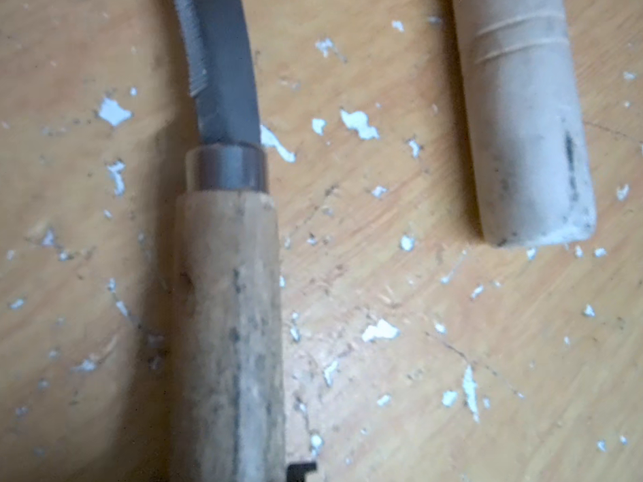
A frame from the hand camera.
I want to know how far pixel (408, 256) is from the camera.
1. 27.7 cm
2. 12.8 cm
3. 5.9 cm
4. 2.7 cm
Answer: 2. 12.8 cm
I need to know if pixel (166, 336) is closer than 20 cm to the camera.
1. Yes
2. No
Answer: 1. Yes
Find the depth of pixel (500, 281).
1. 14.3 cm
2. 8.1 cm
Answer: 1. 14.3 cm
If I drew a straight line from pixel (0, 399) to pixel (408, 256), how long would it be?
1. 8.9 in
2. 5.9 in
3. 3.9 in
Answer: 3. 3.9 in
